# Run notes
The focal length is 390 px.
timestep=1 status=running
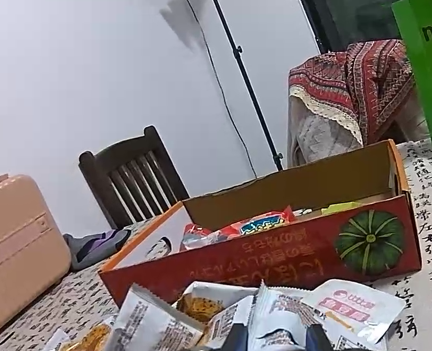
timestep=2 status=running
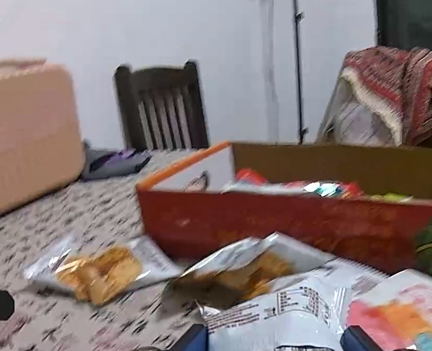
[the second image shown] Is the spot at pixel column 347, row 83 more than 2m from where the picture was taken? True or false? false
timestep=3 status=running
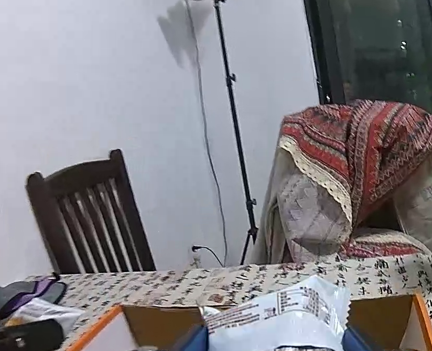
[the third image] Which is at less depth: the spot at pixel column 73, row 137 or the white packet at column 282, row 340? white packet at column 282, row 340
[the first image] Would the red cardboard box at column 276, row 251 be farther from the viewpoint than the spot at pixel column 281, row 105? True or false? false
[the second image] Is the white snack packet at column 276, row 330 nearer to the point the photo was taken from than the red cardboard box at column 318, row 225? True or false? true
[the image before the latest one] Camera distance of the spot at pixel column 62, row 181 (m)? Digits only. 0.70
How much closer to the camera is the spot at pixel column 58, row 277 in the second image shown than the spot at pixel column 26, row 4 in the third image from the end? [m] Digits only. 0.76
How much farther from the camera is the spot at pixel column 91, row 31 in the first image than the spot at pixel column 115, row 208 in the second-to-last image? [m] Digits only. 0.79
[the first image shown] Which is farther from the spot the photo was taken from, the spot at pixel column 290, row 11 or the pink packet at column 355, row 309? spot at pixel column 290, row 11
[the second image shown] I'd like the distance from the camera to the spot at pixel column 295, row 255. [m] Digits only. 0.25
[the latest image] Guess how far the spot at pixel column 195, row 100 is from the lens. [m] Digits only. 1.94
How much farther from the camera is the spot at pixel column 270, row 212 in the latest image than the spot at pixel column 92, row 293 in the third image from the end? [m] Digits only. 0.63
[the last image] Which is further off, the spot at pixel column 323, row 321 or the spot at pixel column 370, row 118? spot at pixel column 370, row 118
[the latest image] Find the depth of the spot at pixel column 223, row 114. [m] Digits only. 1.78
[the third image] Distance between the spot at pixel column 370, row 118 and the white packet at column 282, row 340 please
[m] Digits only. 1.02
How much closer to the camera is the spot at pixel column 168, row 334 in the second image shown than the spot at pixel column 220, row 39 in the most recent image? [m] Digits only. 1.46
